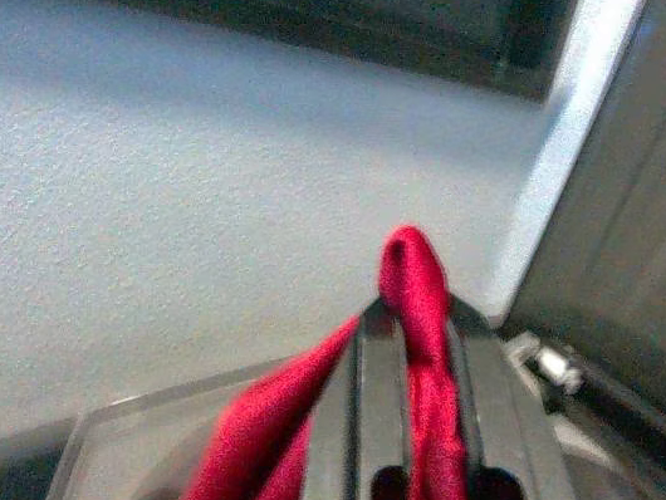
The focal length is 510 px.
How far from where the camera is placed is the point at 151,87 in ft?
1.337

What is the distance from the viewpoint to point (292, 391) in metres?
0.097

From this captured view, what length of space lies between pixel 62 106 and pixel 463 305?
383mm

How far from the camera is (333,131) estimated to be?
519mm

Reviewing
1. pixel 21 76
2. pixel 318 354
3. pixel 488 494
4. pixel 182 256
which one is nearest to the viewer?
pixel 488 494

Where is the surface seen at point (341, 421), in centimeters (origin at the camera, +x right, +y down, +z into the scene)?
(0.1, 2.5, 7.4)

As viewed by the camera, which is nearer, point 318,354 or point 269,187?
point 318,354

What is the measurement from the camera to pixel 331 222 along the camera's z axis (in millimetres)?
578

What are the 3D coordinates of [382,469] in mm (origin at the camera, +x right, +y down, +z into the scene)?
(6, 28, 66)

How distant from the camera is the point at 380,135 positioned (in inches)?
21.71

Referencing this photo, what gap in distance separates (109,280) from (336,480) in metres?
0.461

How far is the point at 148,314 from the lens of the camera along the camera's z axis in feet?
1.700

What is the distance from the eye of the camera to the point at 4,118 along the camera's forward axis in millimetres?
370

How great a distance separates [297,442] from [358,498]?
3.0cm

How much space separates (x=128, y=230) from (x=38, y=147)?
4.01 inches

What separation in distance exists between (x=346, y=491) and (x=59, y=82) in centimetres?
39.7

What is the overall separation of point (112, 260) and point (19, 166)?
11.3 cm

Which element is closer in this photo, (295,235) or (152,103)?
(152,103)

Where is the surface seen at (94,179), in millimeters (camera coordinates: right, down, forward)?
(-194, -58, 426)

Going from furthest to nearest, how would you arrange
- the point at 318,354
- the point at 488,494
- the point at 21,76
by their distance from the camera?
the point at 21,76 → the point at 318,354 → the point at 488,494

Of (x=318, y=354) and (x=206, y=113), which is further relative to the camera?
(x=206, y=113)

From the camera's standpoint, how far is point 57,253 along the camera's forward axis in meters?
0.442

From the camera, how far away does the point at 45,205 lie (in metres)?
0.417
